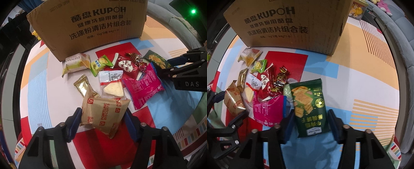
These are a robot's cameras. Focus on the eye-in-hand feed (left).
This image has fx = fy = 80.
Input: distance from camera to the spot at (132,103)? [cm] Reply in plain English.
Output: The distance from the camera to the spot at (132,103) is 12.7cm.
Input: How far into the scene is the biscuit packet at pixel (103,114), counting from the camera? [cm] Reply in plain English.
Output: The biscuit packet at pixel (103,114) appears at a camera distance of 9.2cm.
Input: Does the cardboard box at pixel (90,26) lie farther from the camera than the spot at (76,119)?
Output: Yes.
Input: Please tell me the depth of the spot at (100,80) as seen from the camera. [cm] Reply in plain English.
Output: The z-distance from the camera to the spot at (100,80) is 13.5cm.
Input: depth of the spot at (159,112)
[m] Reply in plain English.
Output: The spot at (159,112) appears at a camera distance of 0.113m.
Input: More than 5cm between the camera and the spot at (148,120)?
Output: Yes.
